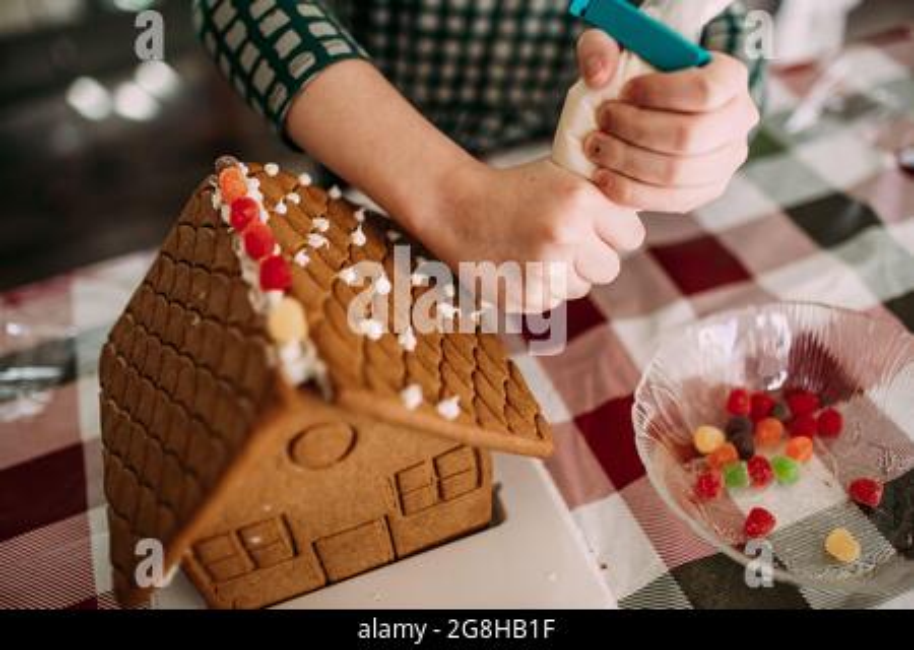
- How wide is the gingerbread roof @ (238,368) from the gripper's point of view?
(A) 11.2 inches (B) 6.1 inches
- (B) 6.1 inches
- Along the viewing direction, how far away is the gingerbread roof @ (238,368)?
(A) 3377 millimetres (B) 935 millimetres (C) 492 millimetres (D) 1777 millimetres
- (C) 492 millimetres
